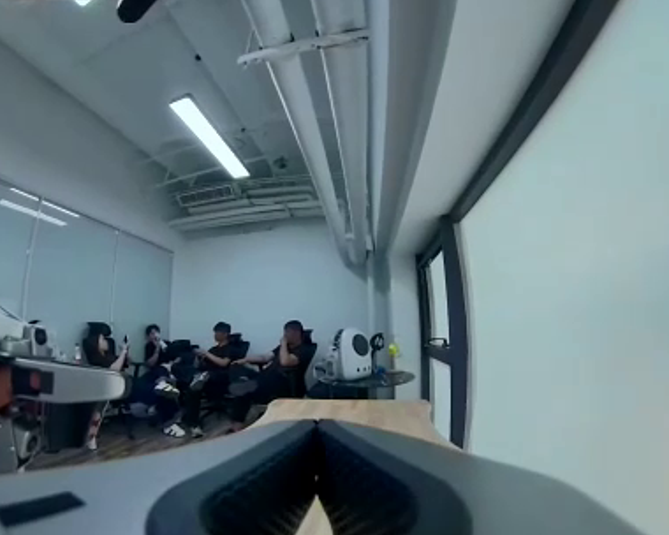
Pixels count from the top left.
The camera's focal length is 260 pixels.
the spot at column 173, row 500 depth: 1.8 inches
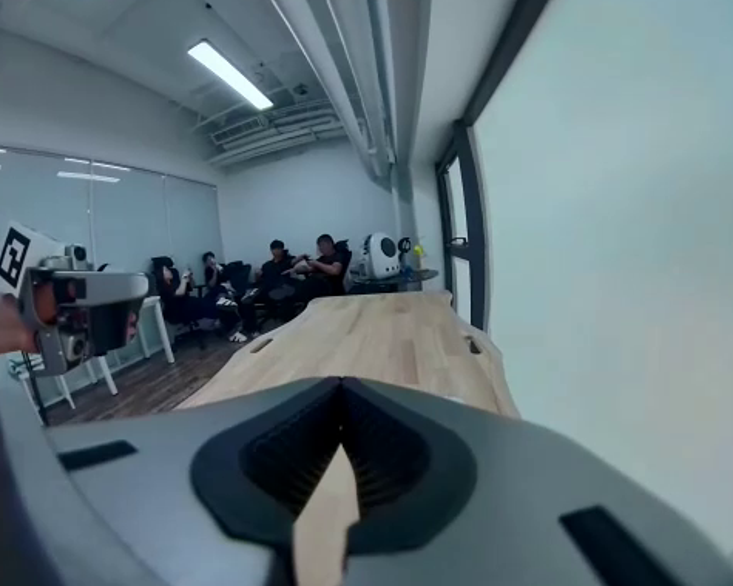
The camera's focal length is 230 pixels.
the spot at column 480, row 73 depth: 29.6 inches
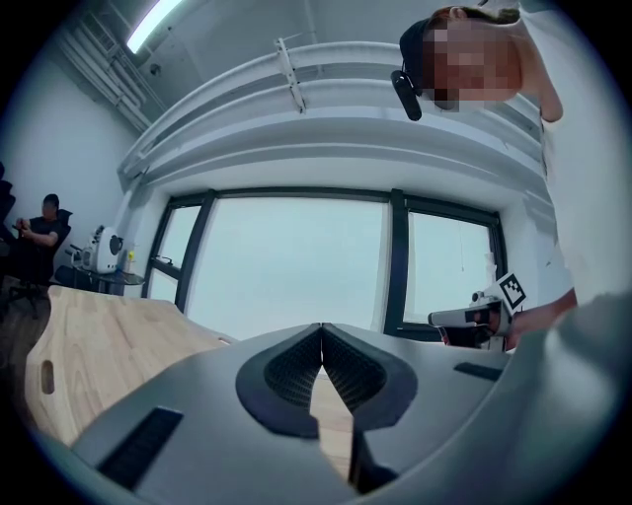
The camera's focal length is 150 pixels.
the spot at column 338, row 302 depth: 36.1 inches
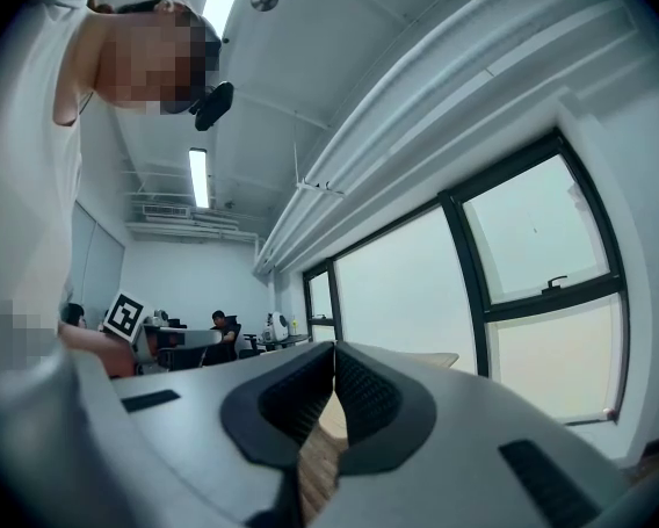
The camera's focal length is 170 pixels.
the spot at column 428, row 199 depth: 47.4 inches
